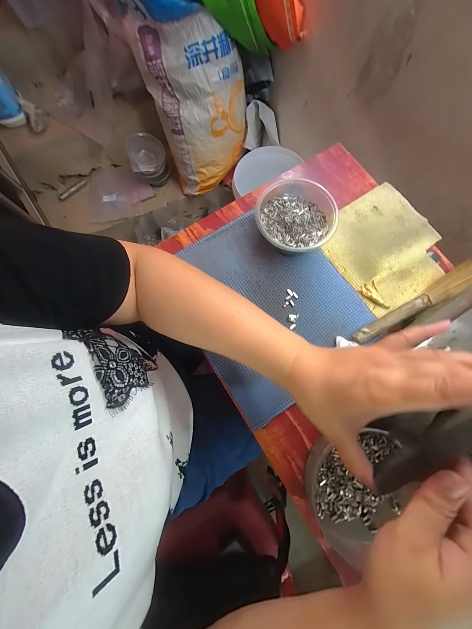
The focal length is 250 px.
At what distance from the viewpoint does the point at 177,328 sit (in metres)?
0.275

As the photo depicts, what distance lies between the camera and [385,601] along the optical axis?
6.19 inches

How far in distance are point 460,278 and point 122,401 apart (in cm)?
46.5

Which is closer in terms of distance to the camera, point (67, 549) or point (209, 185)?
point (67, 549)

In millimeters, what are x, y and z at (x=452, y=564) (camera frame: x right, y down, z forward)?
(131, 151, 149)

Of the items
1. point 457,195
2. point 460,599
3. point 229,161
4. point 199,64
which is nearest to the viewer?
point 460,599

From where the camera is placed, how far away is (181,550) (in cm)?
52.3

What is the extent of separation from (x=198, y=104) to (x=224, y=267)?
67.5cm

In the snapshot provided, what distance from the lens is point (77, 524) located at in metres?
0.171

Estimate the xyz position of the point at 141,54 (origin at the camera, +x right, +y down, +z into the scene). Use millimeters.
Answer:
(-275, -761, 720)

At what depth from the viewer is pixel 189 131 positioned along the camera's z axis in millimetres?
810

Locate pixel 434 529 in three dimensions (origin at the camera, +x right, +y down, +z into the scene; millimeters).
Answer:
(128, 138, 159)

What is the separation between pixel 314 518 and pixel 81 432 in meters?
0.291

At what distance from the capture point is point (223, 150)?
2.896 feet

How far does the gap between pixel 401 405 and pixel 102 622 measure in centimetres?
24.1

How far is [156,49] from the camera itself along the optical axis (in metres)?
0.708

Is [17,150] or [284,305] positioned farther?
[17,150]

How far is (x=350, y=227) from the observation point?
1.294 ft

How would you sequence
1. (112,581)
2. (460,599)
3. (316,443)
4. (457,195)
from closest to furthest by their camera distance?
(460,599) → (112,581) → (316,443) → (457,195)

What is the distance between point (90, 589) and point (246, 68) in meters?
1.262

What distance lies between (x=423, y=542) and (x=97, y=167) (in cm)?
133.6

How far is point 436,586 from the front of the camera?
0.144 metres
